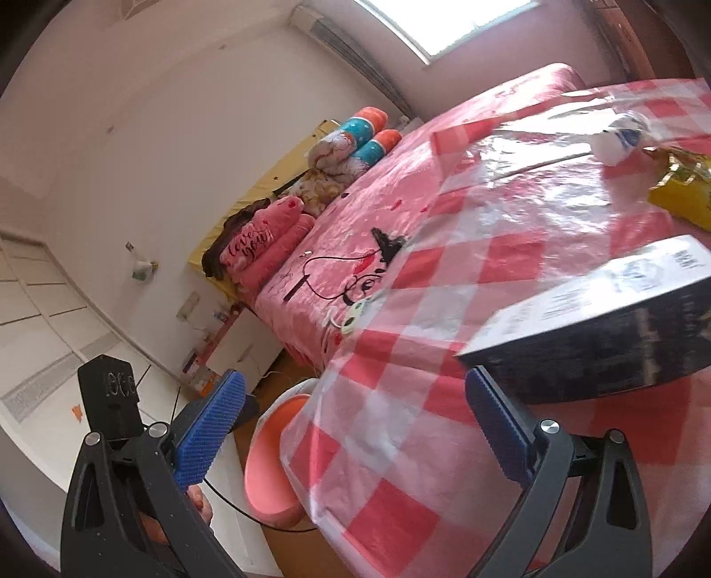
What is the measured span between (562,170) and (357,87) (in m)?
3.142

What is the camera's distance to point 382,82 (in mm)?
2290

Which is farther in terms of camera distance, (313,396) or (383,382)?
(313,396)

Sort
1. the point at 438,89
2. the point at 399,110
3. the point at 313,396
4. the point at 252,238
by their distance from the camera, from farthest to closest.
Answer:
the point at 399,110 → the point at 438,89 → the point at 252,238 → the point at 313,396

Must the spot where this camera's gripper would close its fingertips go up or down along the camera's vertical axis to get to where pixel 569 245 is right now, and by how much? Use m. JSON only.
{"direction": "up", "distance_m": 0.073}

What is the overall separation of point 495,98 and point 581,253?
1.299 meters

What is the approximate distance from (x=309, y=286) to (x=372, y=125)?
158.6 cm

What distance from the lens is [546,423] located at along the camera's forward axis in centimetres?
6.4

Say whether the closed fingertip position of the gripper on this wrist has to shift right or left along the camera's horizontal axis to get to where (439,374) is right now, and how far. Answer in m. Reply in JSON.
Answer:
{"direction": "right", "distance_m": 0.056}

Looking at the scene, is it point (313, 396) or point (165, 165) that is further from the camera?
point (165, 165)

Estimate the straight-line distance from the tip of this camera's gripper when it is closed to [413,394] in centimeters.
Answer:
7.9

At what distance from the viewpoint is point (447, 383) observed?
0.564 feet

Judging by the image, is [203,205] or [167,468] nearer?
[167,468]

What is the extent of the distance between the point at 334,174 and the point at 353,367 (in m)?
1.957

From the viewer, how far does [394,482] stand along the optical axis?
14.6cm

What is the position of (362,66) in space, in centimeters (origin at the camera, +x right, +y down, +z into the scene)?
(5.1, -247.9, 220.4)

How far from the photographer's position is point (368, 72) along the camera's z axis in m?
2.248

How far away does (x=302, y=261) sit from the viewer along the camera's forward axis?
132.3 cm

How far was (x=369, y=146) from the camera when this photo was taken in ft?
5.988

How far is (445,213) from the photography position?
1.039 ft

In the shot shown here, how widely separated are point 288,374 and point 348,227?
102.1cm

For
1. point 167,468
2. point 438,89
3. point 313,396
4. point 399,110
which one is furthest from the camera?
point 399,110

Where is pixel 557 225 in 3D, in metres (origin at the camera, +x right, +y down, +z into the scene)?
(0.163, -0.056, 0.175)

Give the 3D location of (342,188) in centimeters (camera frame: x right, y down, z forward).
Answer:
(-11.3, -78.1, 191.8)

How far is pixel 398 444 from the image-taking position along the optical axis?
16.7cm

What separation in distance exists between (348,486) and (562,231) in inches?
10.06

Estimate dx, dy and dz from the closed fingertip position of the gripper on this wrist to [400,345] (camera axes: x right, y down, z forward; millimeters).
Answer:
(35, 7, 102)
